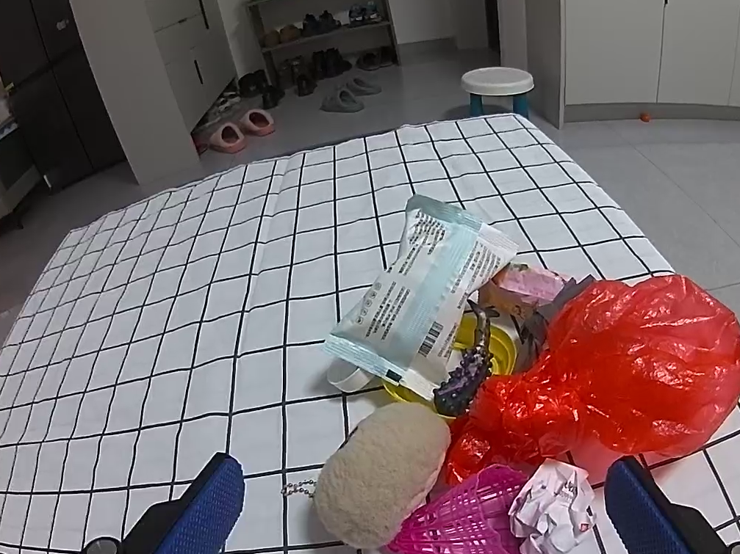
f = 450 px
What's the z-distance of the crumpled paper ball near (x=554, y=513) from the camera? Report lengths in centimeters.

~17.4 cm.

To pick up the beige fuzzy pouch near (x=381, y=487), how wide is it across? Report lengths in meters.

~0.042 m.

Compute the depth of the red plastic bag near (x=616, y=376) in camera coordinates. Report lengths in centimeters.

~18.6 cm.

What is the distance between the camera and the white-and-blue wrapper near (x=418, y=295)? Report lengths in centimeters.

~23.9 cm.

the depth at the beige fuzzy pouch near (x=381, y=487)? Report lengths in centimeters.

~17.3 cm.

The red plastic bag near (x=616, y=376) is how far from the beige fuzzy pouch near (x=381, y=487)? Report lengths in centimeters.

~11.2 cm.

